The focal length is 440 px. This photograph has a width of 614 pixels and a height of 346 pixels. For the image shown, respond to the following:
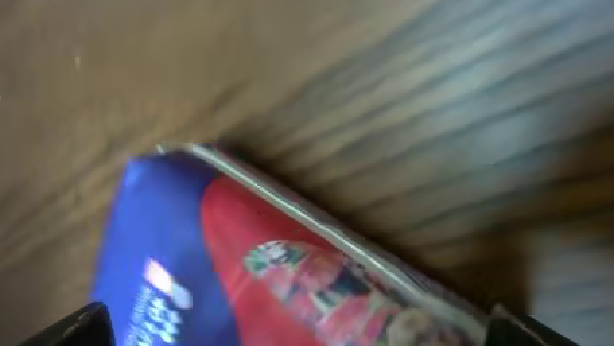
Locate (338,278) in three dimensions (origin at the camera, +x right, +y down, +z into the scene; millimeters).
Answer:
(7, 25, 104)

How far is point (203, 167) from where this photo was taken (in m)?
0.129

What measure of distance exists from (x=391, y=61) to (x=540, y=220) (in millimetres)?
63

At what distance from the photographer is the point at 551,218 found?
121 mm

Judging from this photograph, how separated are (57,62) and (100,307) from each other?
0.558 ft

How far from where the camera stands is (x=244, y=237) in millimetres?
112

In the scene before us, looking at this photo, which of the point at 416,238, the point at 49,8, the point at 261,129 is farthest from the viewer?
the point at 49,8

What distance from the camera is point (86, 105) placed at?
0.206 metres

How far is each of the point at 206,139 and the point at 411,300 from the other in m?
0.106

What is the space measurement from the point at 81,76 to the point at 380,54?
14.8 cm

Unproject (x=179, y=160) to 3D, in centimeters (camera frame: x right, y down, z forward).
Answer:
(-3.8, -0.4, 12.9)

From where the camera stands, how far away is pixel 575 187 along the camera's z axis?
11.7 centimetres

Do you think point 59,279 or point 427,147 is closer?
point 427,147

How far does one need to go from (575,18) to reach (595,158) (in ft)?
0.119

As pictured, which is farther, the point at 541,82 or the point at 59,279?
the point at 59,279

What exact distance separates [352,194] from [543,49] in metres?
0.070

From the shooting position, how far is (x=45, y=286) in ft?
0.808

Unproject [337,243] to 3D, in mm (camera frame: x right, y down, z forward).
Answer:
(8, 18, 114)

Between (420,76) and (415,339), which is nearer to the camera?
(415,339)

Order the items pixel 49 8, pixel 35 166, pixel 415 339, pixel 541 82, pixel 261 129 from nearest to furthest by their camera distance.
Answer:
pixel 415 339 → pixel 541 82 → pixel 261 129 → pixel 49 8 → pixel 35 166

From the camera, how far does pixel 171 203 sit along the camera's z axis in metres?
0.119

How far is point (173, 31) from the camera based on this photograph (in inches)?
6.87

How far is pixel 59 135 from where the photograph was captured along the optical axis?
0.722ft
